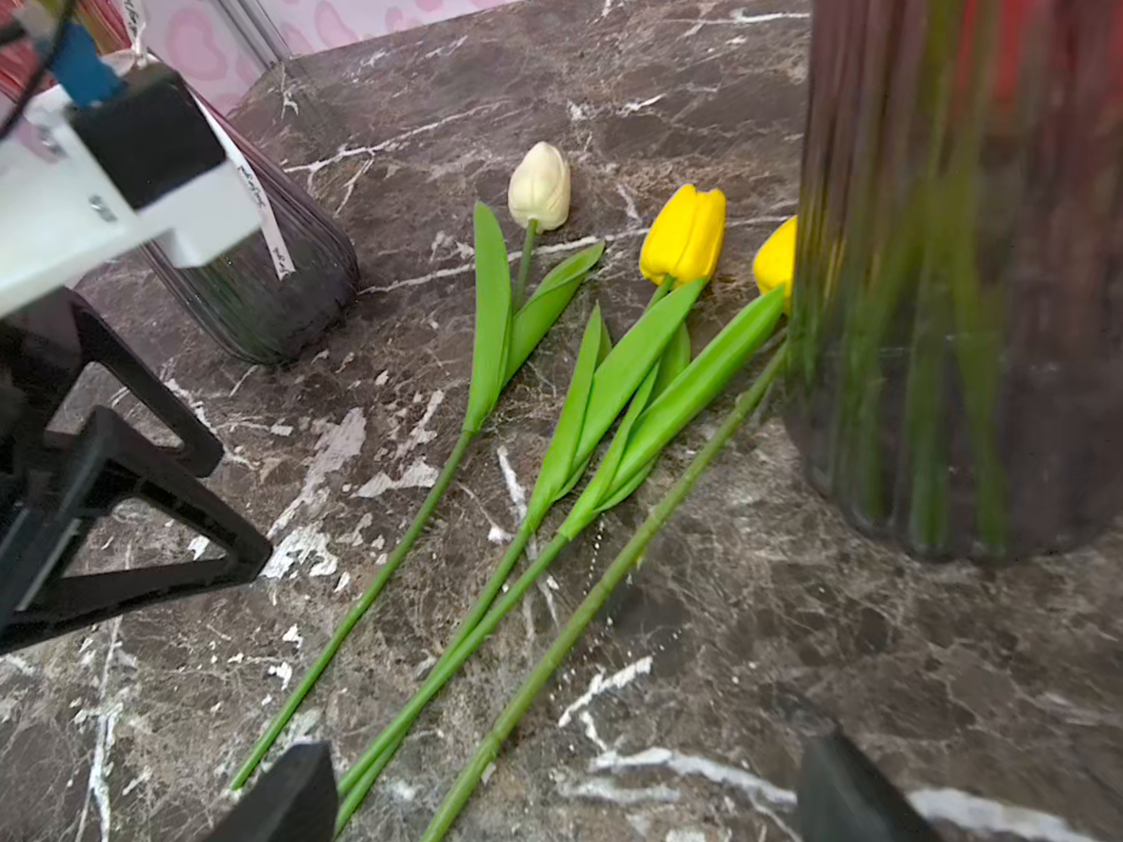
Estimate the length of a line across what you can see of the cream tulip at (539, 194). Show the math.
Physical size ≈ 4.8 cm
Opposite edges: (539, 143), (539, 232)
Apparent size = 232 − 143 = 89 px
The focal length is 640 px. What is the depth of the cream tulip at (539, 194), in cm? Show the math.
Distance = focal length × physical size ÷ apparent size = 640 × 4.8 ÷ 89 = 34.5 cm
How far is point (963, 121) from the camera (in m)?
0.106
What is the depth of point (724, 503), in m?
0.243
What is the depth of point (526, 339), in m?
0.319
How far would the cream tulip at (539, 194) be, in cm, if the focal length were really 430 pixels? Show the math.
Distance = focal length × physical size ÷ apparent size = 430 × 4.8 ÷ 89 = 23.2 cm
